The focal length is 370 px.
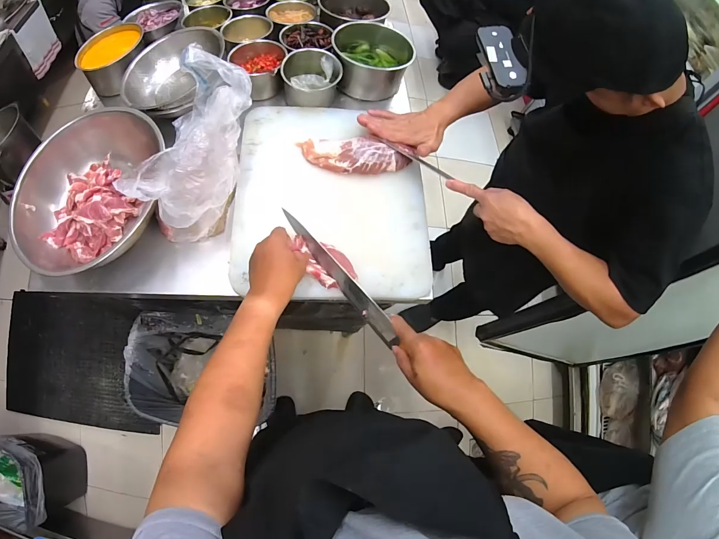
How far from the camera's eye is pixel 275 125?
2.230 ft

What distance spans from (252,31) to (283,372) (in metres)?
1.183

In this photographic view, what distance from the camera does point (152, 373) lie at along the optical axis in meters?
0.874

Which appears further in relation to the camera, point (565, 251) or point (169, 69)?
point (169, 69)

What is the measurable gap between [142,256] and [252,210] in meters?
0.222

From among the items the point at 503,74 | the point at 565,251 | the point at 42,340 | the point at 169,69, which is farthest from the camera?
the point at 42,340

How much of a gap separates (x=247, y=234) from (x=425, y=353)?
1.141 ft

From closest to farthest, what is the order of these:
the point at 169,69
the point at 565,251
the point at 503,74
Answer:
the point at 503,74
the point at 565,251
the point at 169,69

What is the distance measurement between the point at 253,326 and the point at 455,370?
25.9cm

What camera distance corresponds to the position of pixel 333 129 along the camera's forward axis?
0.708m

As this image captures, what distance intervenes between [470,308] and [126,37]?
130.4 cm

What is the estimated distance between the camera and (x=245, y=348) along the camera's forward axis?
409 millimetres

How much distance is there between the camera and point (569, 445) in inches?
27.99

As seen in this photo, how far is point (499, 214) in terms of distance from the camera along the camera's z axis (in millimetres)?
560

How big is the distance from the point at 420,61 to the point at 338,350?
1.905m

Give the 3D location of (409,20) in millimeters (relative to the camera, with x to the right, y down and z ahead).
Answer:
(406, -1819, 2210)

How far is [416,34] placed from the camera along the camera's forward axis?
7.197 feet

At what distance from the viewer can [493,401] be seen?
0.408 meters

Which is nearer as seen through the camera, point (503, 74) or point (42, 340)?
point (503, 74)

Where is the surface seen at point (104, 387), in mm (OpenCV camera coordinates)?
(-998, 454, 1128)

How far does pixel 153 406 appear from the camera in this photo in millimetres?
828

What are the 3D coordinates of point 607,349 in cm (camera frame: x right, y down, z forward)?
(120.0, 35.4, 143.3)
